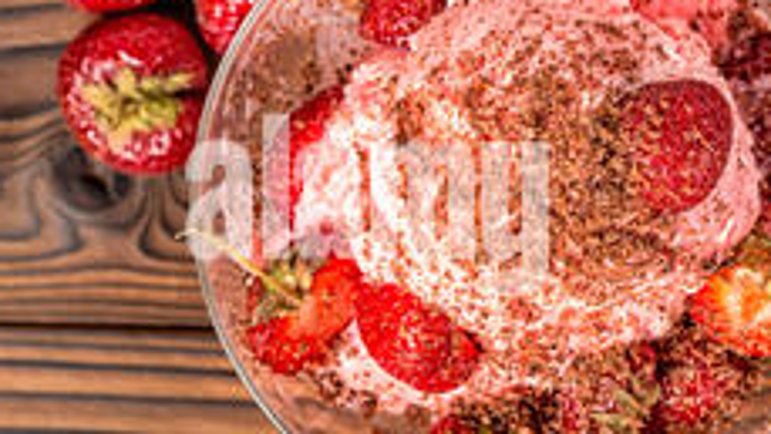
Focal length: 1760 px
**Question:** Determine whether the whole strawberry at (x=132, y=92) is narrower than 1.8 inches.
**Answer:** Yes.

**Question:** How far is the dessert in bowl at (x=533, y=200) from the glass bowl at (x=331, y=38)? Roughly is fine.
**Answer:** 2 inches

